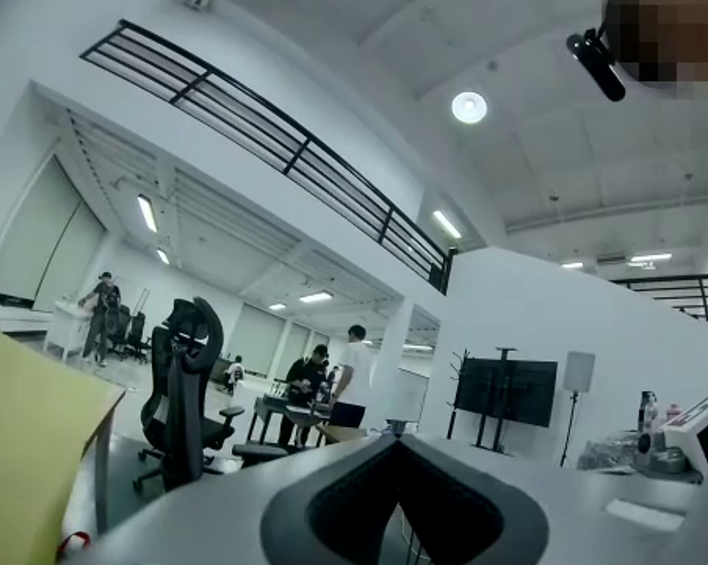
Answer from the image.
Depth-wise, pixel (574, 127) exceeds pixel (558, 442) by 5 feet.
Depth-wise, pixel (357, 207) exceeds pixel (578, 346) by 5 feet.
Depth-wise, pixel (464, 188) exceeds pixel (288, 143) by 7 feet.
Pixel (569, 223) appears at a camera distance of 16 feet.
